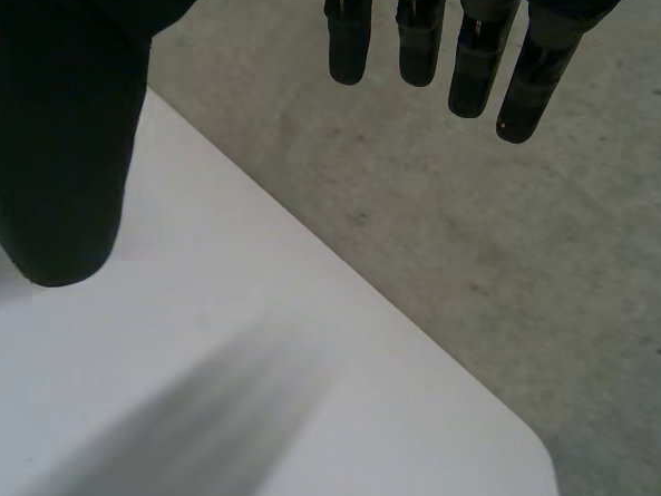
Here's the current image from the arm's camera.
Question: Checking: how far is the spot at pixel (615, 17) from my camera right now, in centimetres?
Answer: 52.5 centimetres

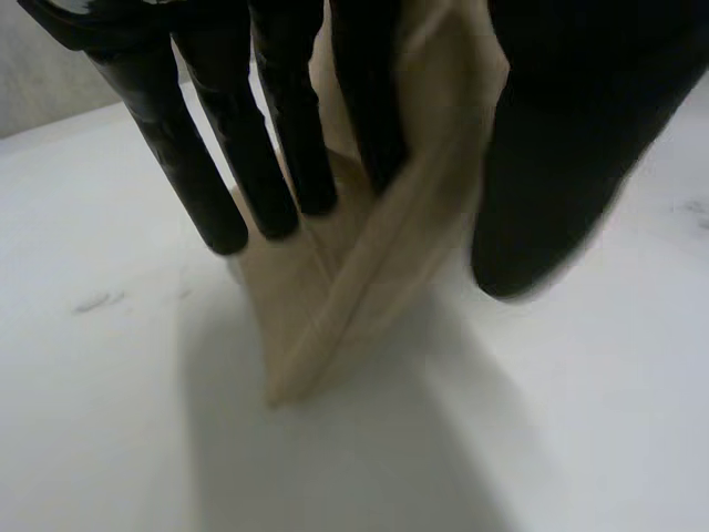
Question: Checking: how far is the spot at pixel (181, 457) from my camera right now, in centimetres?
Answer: 14.7 centimetres

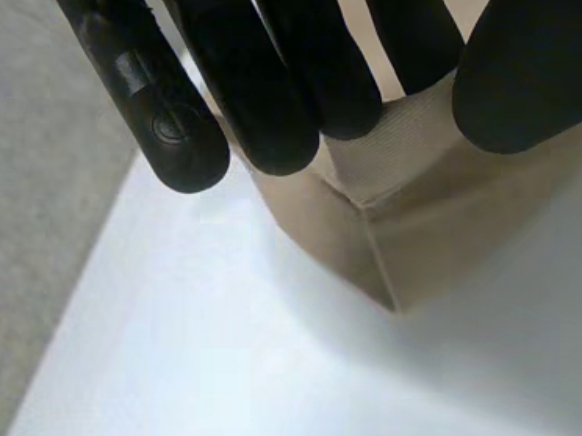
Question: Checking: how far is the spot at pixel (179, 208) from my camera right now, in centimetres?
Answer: 39.8 centimetres

